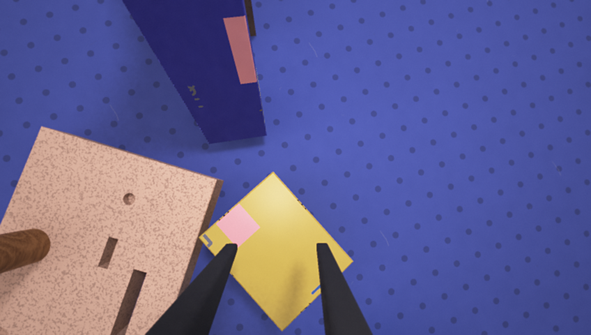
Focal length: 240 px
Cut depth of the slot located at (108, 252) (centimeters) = 1 cm
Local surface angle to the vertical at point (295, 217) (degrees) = 90 deg
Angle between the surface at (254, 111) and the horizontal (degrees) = 69 deg
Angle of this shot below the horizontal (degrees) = 84 deg
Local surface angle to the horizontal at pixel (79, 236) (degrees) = 0 deg
